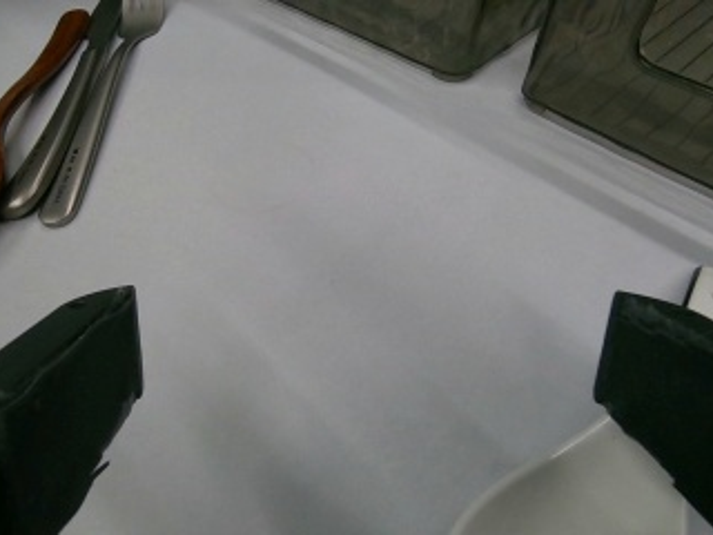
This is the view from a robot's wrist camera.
### Compute the depth of the point at (355, 299) in camera coordinates. I need it in cm.
Approx. 14.6 cm.

### Straight-line distance, the point at (342, 426) to the point at (355, 299), in cm?
Approx. 3.9 cm.

### I'd like the distance from the camera to the point at (529, 471). I need it in cm.
Approx. 11.4 cm.

### farther from camera: the point at (500, 168) or the point at (342, 426)?
The point at (500, 168).

### Depth of the point at (524, 395) from the viewer, in cm?
Approx. 12.9 cm.

### how far away is the point at (386, 30) from the point at (524, 395)
I need it in cm.
Approx. 16.9 cm.

### What's the range from the camera to the point at (54, 94), in cm?
Approx. 21.3 cm.

### In this image, is the point at (386, 30) over 30 cm away from the camera? True or false?
False.

